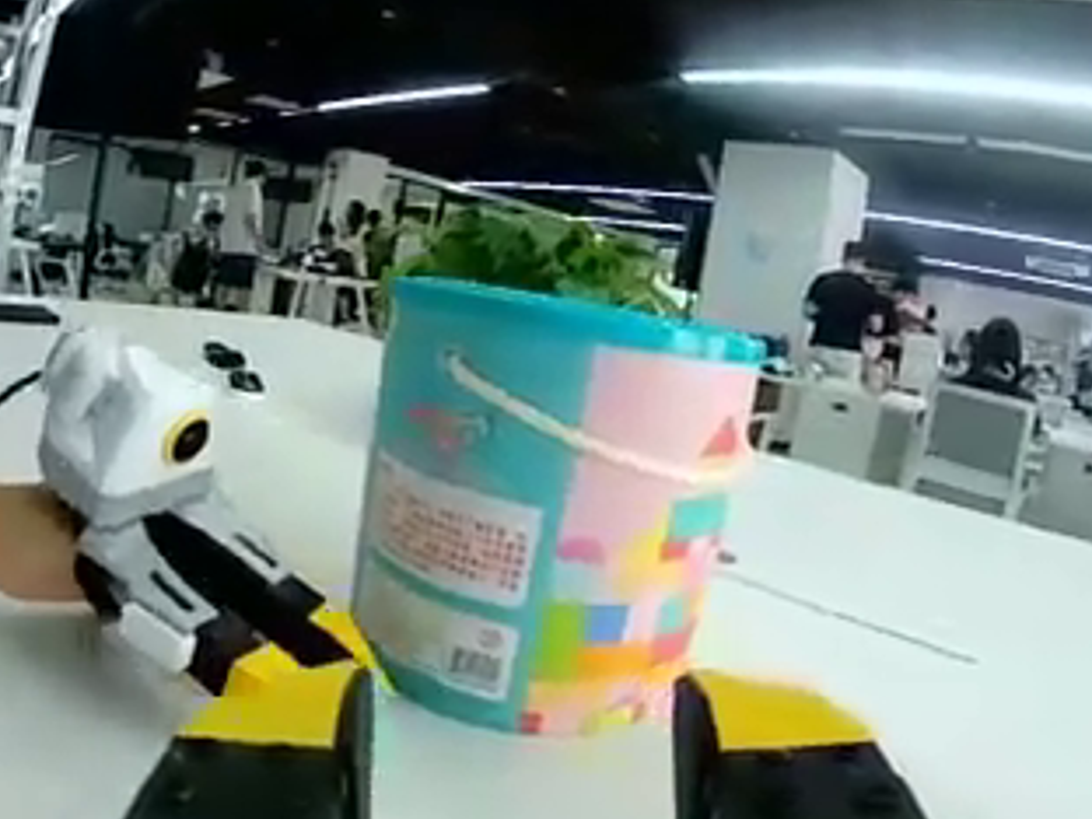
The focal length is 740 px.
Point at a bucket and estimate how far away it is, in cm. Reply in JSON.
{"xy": [558, 456], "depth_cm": 30.4}
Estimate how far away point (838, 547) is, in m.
0.70
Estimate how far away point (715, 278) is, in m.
5.74
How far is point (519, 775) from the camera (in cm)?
28.5
